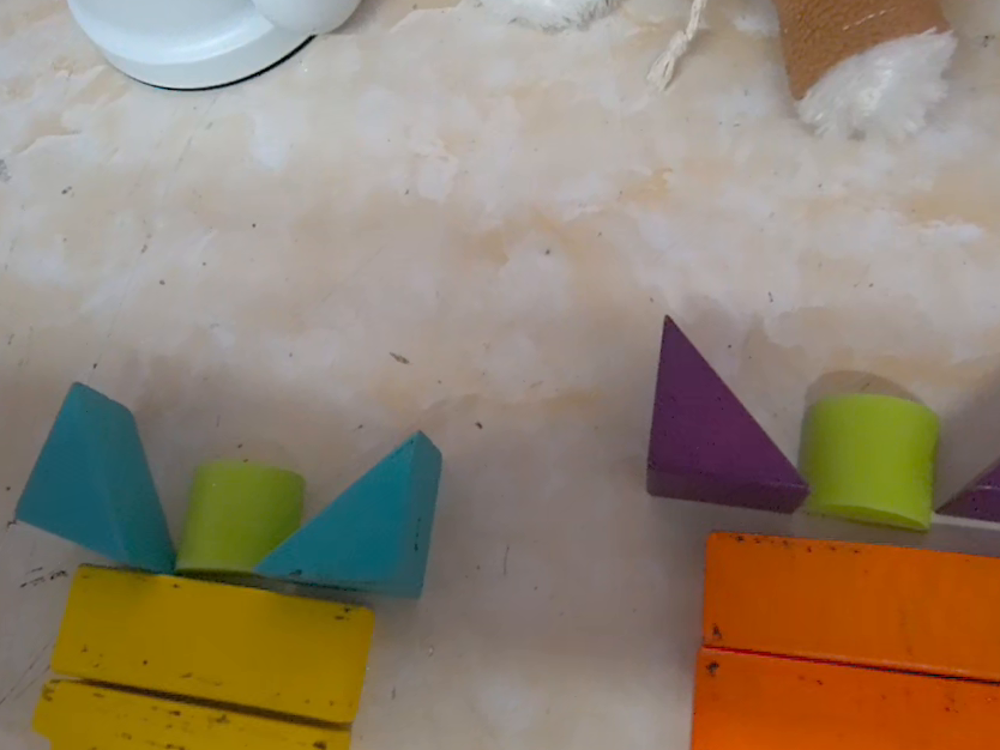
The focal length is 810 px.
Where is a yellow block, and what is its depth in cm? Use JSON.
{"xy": [154, 631], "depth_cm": 23.3}
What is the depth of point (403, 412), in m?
0.257
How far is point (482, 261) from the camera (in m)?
0.269
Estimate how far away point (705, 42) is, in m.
0.280
